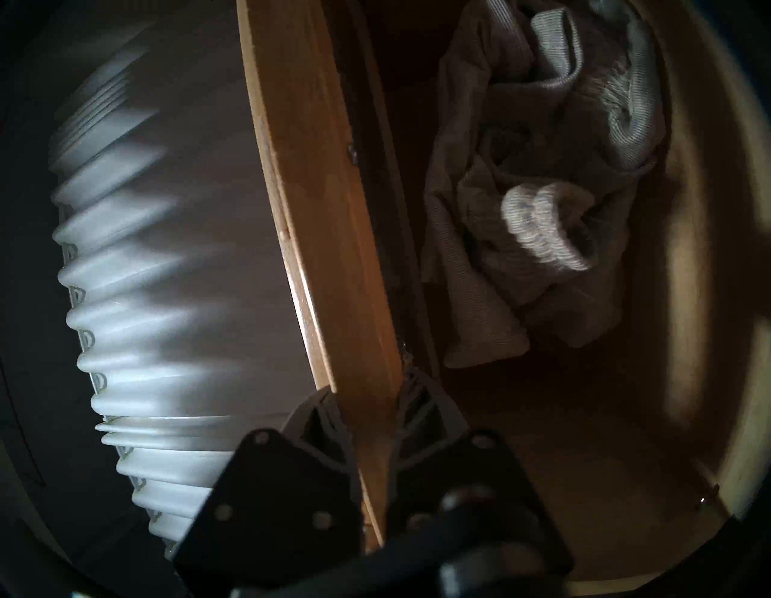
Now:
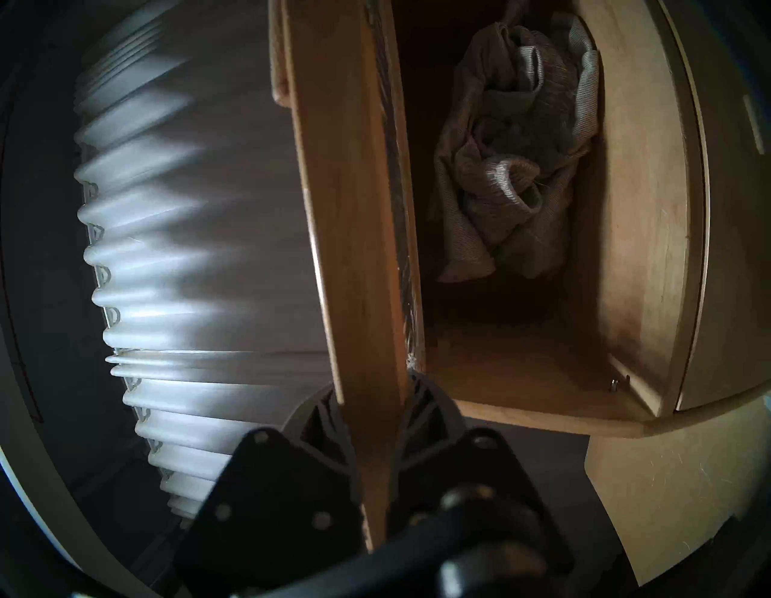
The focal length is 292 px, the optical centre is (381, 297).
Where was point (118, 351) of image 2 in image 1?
[107, 419]
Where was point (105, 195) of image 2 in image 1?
[84, 256]
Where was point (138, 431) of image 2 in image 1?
[135, 500]
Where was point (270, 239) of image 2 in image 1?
[254, 293]
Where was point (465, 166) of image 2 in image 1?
[475, 202]
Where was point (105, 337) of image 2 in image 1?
[93, 404]
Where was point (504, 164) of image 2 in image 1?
[548, 196]
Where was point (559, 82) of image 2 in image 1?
[602, 63]
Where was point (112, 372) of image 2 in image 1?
[103, 440]
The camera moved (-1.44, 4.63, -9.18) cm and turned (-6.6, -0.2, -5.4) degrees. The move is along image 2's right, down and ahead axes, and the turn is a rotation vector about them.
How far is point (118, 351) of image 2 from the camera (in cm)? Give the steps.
Match in image 1: (107, 419)
Lens distortion: too large to triangulate
Depth ≈ 147.0 cm
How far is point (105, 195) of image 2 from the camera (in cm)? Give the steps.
Match in image 1: (84, 256)
Lens distortion: too large to triangulate
Depth ≈ 124.4 cm
